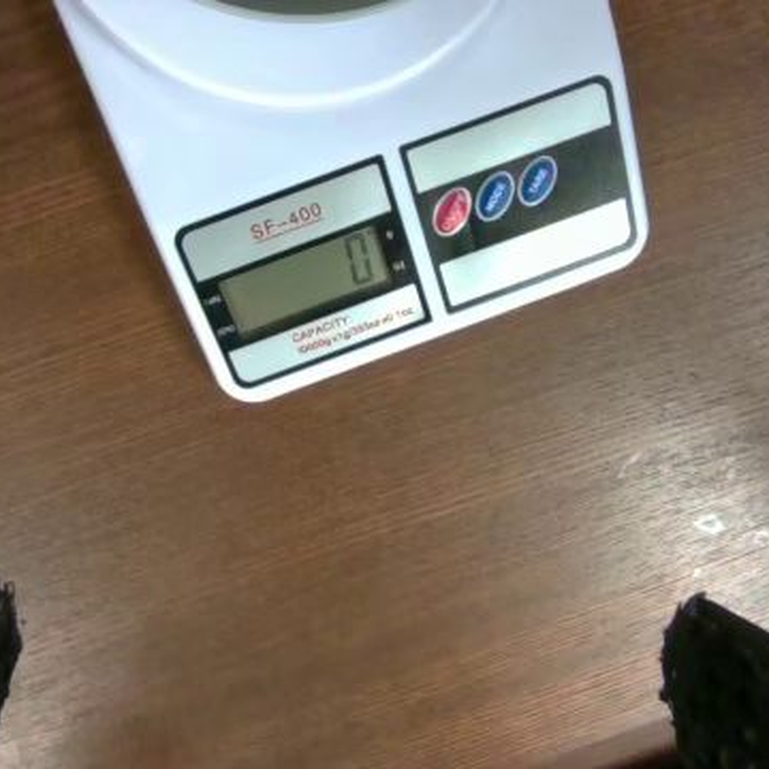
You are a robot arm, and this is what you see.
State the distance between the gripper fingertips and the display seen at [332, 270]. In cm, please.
It measures 14.4cm.

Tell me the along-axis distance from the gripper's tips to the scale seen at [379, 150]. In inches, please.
I'd say 5.9in.

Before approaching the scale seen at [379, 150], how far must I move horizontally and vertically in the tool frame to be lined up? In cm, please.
It's 0.8cm to the right and 4.4cm up in the gripper's frame.

